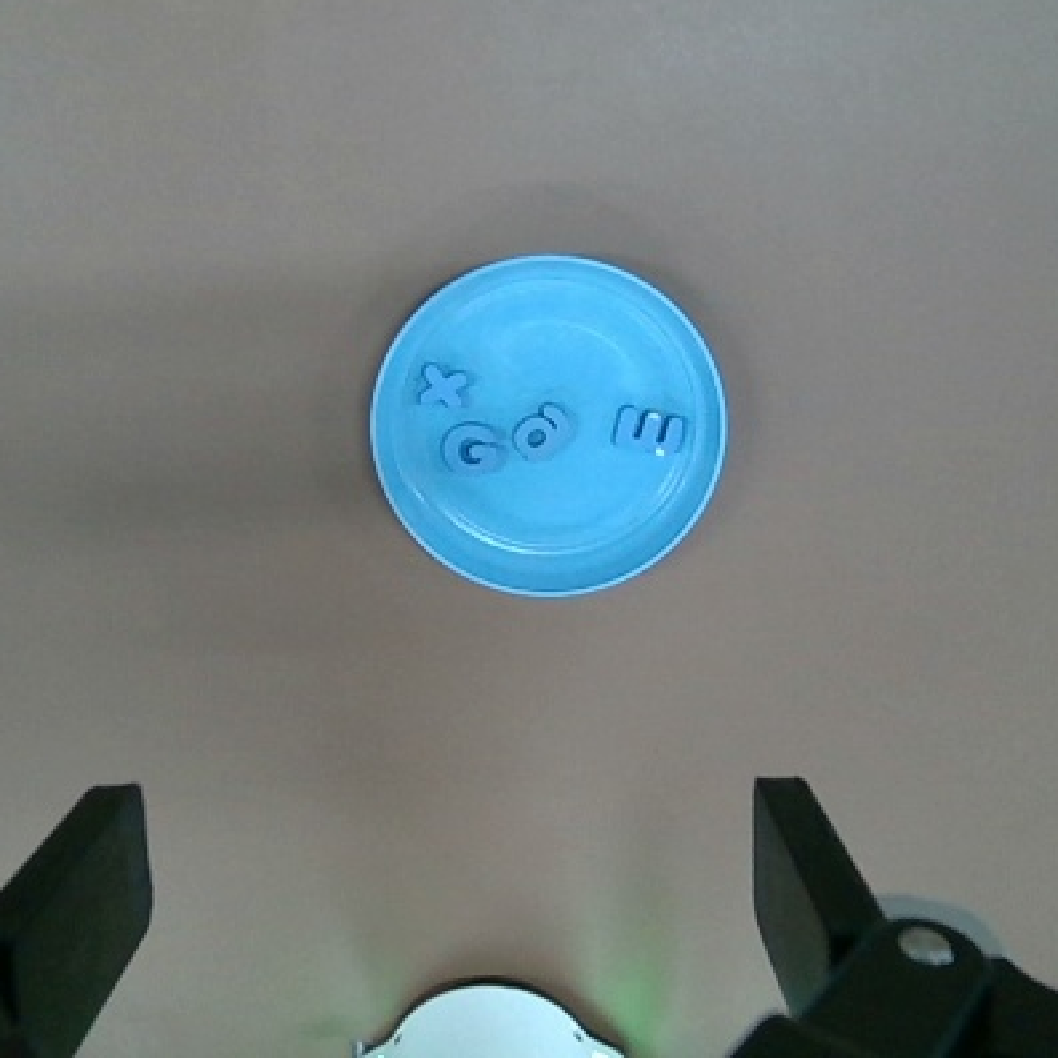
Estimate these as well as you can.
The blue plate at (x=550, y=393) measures 19.7 centimeters across.
